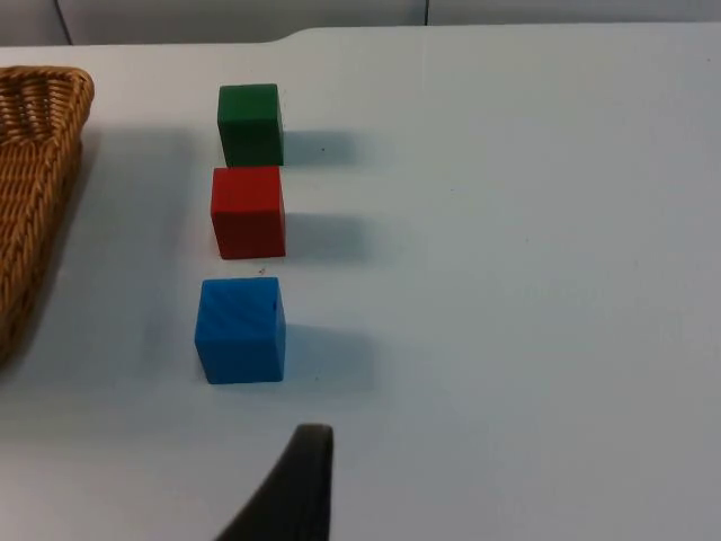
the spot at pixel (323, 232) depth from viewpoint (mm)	546
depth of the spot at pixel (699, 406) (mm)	437
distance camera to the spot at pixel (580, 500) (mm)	397
